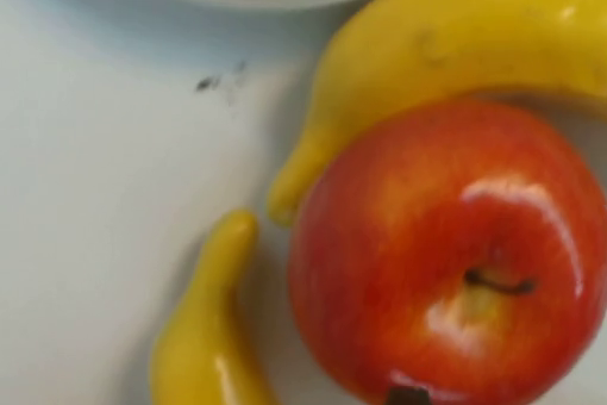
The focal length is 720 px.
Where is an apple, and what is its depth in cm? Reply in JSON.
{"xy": [450, 257], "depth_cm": 15.1}
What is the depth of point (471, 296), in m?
0.15
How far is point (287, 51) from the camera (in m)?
0.21
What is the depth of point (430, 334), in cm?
15.3
